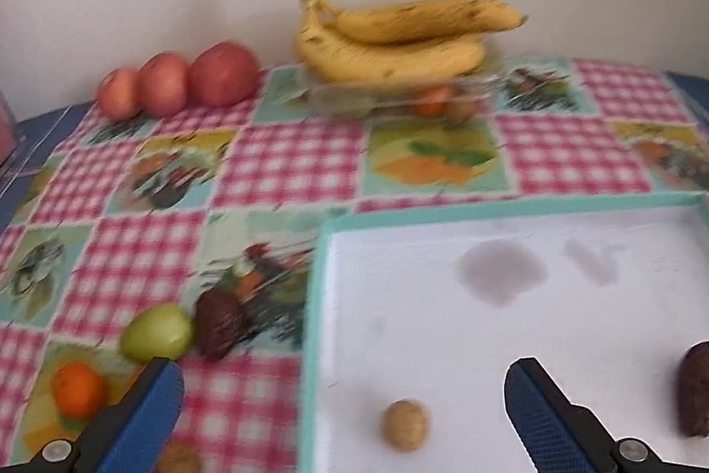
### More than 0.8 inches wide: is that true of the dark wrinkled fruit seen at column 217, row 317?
Yes

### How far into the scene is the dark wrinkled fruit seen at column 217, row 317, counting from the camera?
9.7 inches

